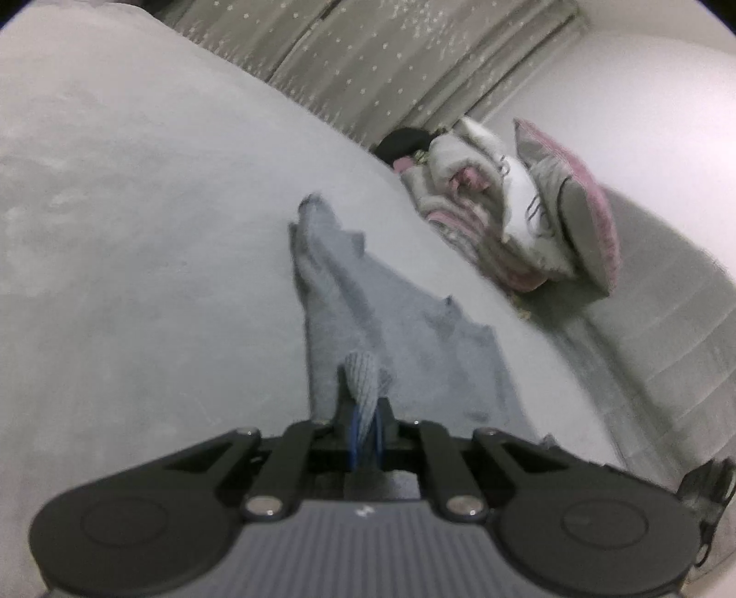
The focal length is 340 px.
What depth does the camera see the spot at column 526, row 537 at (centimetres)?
4.7 centimetres
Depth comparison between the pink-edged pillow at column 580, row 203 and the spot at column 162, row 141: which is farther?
the pink-edged pillow at column 580, row 203
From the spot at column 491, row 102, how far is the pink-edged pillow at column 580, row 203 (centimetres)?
189.8 centimetres
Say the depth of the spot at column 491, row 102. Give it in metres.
2.022 metres
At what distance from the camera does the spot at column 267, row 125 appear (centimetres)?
50.3 centimetres
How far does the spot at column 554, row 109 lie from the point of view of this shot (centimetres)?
160.3 centimetres
